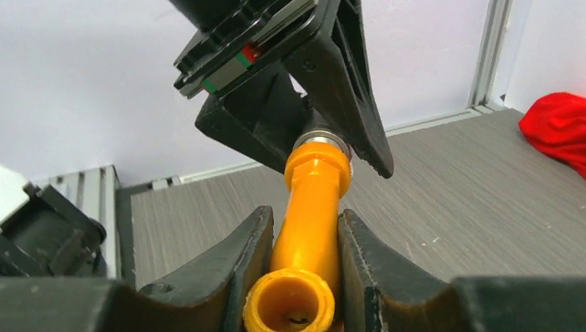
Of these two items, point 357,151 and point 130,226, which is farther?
point 130,226

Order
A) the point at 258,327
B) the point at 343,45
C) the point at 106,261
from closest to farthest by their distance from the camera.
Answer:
the point at 258,327, the point at 343,45, the point at 106,261

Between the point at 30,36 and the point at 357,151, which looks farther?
the point at 30,36

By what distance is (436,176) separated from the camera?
1.853ft

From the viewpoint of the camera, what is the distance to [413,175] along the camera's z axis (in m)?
0.57

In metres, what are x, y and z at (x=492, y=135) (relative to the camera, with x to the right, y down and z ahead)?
(0.341, -0.052, 0.658)

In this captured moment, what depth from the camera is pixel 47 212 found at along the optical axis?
0.987 feet

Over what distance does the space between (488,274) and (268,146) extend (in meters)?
0.33

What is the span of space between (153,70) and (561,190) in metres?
0.60

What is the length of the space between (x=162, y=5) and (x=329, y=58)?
1.535ft

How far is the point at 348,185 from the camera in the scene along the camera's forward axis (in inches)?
6.17

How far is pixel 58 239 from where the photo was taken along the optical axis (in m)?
0.30

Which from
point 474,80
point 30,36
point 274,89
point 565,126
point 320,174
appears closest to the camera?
point 320,174

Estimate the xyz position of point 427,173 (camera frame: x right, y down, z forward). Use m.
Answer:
(0.198, 0.011, 0.572)

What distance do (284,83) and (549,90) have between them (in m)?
0.66

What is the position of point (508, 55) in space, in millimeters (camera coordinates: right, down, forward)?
(420, -215, 746)

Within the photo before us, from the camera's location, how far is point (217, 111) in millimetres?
180

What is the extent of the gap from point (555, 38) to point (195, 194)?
64.3 cm

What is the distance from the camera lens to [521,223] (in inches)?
18.50

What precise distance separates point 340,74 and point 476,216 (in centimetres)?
40.9

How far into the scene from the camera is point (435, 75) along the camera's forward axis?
765mm

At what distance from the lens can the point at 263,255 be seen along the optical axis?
0.379 ft

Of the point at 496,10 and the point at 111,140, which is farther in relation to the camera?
the point at 496,10
